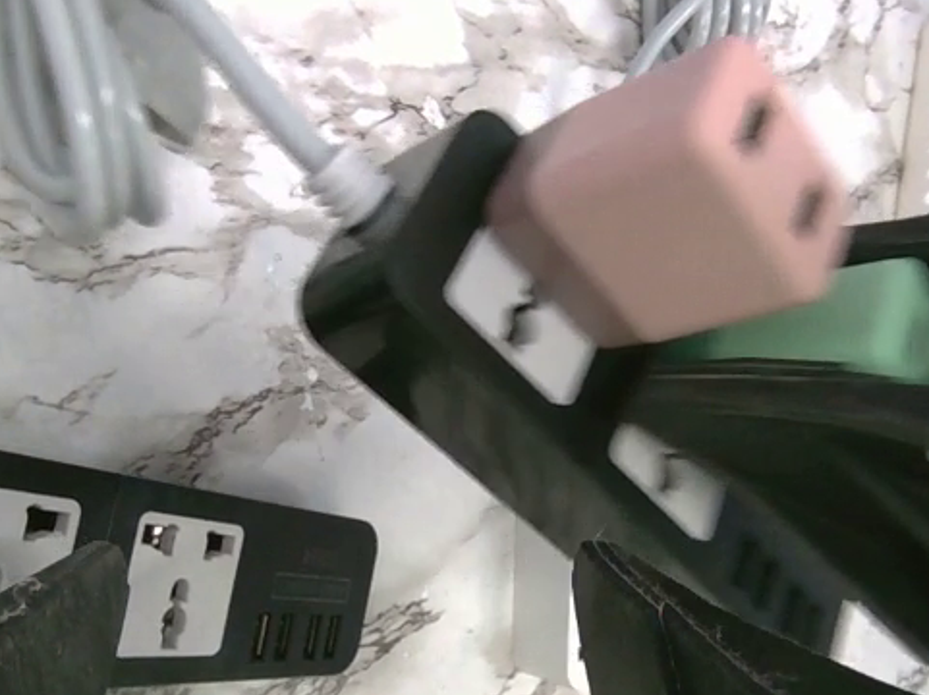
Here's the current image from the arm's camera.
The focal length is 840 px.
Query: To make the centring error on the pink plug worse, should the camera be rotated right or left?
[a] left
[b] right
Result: a
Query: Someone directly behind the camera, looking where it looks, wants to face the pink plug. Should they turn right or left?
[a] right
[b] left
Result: a
